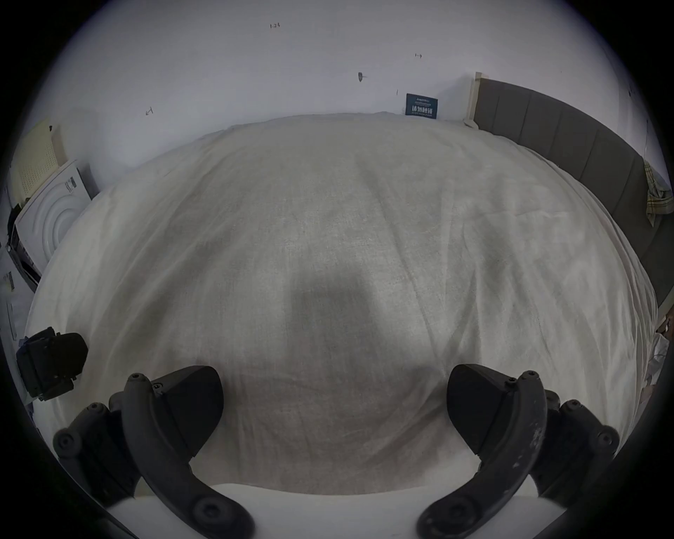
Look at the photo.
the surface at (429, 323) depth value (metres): 0.094
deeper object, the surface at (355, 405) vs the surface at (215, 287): surface at (215, 287)
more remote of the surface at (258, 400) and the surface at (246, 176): surface at (246, 176)
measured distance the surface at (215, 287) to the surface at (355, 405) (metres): 0.101
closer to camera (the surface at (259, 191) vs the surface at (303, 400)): surface at (303, 400)
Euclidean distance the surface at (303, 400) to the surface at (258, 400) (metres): 0.021
